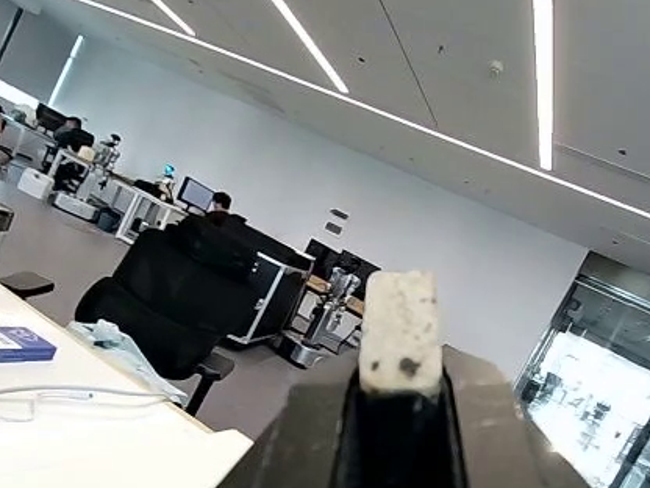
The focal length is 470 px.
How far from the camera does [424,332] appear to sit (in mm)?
79

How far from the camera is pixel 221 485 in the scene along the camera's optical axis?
0.06 m

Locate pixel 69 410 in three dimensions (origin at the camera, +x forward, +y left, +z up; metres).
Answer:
(0.669, 0.342, -0.227)

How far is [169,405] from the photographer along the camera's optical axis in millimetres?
803

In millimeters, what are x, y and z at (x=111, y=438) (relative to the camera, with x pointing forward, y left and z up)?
(641, 281, -258)

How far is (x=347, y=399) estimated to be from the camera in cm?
6.8

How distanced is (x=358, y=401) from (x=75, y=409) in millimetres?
730

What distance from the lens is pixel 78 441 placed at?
0.60 metres

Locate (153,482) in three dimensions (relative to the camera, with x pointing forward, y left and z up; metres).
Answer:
(0.578, 0.210, -0.292)

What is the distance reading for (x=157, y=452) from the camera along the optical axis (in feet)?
2.12

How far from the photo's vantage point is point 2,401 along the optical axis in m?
0.63

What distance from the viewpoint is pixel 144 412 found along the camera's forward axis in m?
0.75

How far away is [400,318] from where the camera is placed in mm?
83
